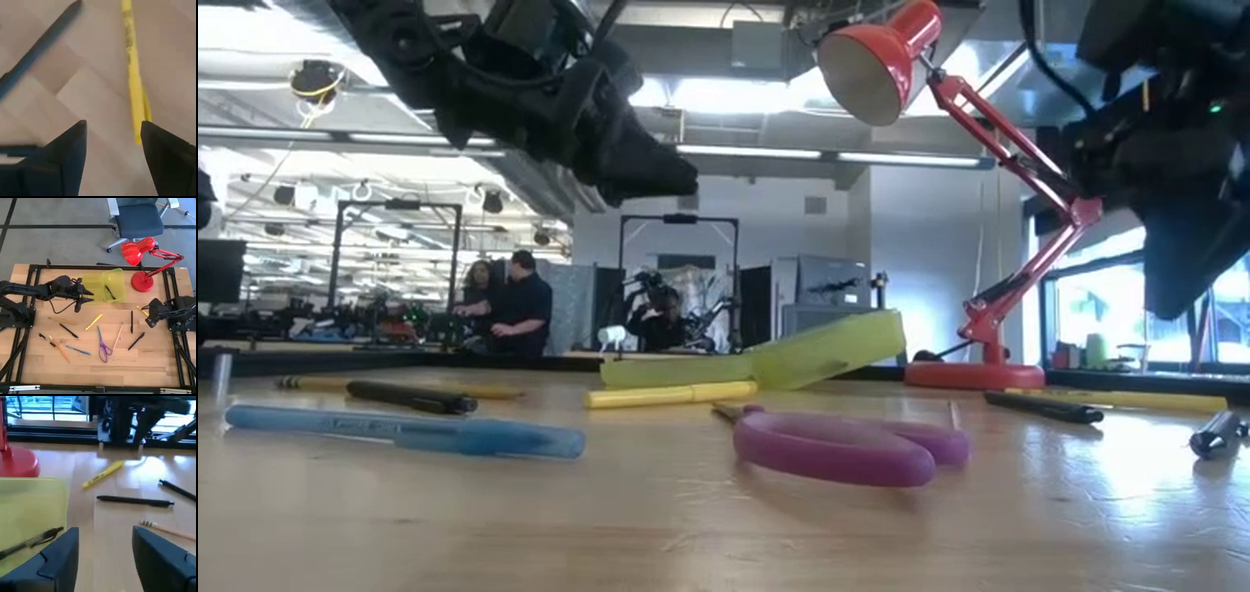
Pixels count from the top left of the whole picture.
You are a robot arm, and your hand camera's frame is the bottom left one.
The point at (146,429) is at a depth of 40.8 centimeters.
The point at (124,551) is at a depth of 31.6 centimeters.
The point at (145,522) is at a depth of 36.1 centimeters.
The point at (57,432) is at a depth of 60.5 centimeters.
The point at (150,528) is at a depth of 35.6 centimeters.
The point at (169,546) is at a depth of 8.2 centimeters.
